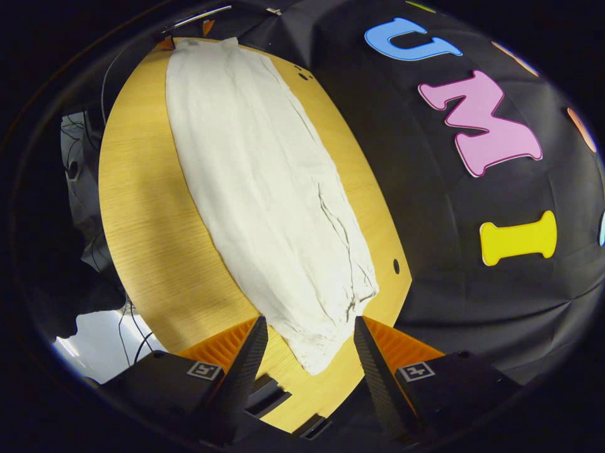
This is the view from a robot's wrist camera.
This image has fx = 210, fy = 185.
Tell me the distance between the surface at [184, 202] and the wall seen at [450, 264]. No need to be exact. 78 cm
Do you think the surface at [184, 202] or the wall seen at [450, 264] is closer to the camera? the surface at [184, 202]
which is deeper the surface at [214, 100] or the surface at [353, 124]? the surface at [353, 124]
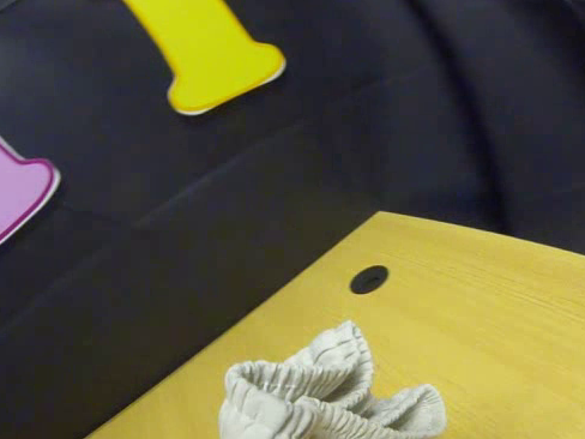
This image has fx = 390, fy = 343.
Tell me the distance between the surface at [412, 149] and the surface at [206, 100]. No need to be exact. 37 cm
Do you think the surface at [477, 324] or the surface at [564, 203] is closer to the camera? the surface at [477, 324]
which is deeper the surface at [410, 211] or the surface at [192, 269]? the surface at [410, 211]
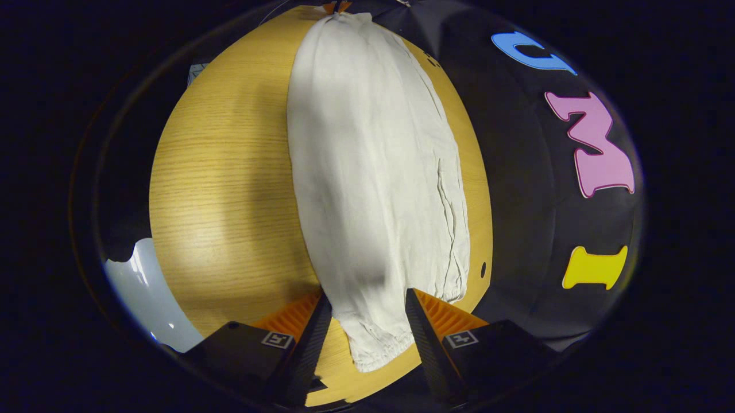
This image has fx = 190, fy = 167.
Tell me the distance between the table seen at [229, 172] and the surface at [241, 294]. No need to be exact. 10 cm
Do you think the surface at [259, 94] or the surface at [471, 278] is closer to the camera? the surface at [259, 94]
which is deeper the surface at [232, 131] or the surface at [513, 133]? the surface at [513, 133]
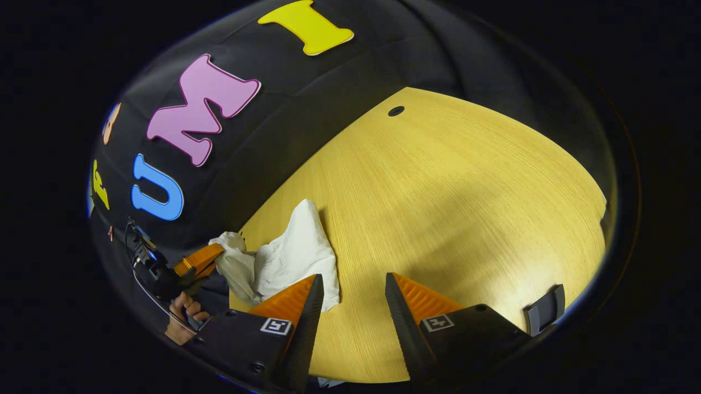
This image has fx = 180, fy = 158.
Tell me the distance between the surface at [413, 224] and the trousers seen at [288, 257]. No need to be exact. 28 cm
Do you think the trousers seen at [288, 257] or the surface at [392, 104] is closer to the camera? the trousers seen at [288, 257]
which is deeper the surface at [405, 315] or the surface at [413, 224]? the surface at [413, 224]
